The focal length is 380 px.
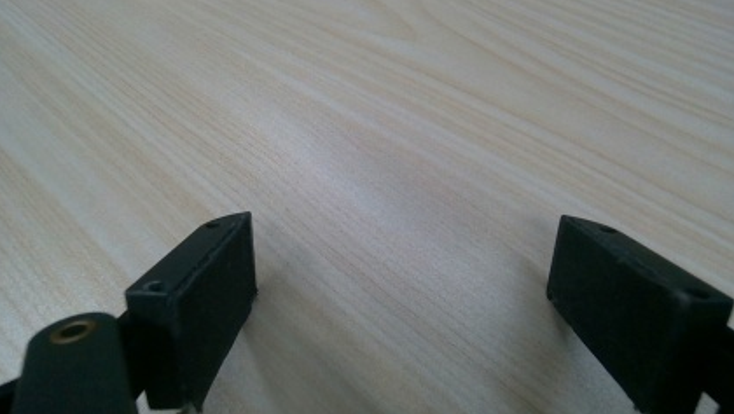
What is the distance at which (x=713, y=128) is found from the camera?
0.430 ft

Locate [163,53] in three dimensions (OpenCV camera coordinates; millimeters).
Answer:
(-80, -60, 147)

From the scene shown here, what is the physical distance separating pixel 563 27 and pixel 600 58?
2.1 cm

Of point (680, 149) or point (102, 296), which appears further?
point (680, 149)

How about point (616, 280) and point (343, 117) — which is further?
point (343, 117)

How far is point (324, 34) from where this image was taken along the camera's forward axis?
15.3cm

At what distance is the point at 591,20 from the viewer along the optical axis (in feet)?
0.523

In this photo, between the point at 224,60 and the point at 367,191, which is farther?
the point at 224,60

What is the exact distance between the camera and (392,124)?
5.14 inches

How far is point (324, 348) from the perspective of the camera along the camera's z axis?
0.096m

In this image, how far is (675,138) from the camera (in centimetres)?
12.9

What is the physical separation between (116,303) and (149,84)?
8.2cm

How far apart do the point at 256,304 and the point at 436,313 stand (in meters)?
0.048

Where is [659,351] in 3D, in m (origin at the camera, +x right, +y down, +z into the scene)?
(0.047, 0.023, 0.061)

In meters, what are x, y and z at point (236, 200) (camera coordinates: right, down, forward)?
(-0.040, -0.002, 0.116)

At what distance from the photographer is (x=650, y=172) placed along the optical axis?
0.122 m

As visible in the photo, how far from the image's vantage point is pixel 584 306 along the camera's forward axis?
0.256 feet

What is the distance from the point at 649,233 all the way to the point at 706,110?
0.060 m

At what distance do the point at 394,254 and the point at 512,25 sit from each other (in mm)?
114

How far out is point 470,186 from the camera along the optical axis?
11.9 centimetres

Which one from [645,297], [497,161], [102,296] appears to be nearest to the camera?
[645,297]

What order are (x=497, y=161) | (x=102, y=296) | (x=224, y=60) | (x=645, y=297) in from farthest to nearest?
(x=224, y=60) > (x=497, y=161) > (x=102, y=296) > (x=645, y=297)

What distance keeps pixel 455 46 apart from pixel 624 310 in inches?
4.62
